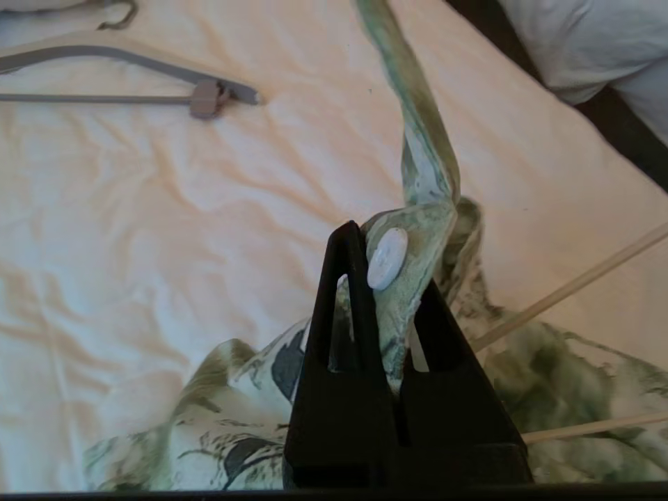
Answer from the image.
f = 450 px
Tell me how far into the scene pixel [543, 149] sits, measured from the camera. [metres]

About 0.47m.

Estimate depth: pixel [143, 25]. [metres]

About 0.59m.

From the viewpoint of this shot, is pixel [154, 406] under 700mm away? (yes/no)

Yes.

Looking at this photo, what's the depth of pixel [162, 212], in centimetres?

About 42cm.

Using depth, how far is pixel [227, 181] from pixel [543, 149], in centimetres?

About 32cm.

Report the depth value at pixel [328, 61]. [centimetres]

About 54cm.

